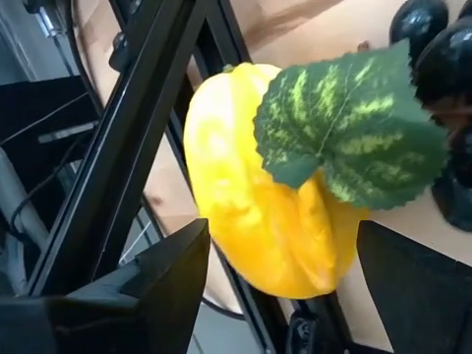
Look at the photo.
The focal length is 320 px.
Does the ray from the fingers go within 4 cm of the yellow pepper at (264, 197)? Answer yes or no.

Yes.

